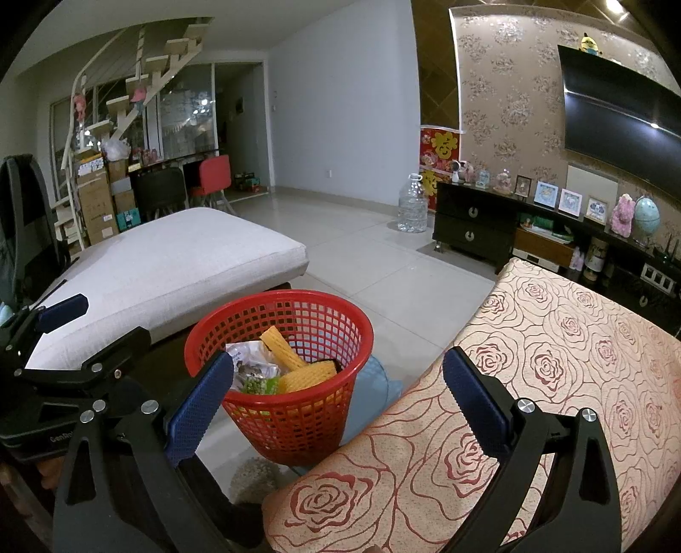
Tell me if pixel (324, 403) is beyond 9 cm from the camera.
yes
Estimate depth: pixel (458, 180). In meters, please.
1.360 m
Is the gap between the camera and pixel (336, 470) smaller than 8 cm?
no
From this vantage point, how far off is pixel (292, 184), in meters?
3.276 m
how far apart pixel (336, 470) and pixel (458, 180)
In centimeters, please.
156.7 cm
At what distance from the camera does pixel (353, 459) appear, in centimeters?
20.4 cm
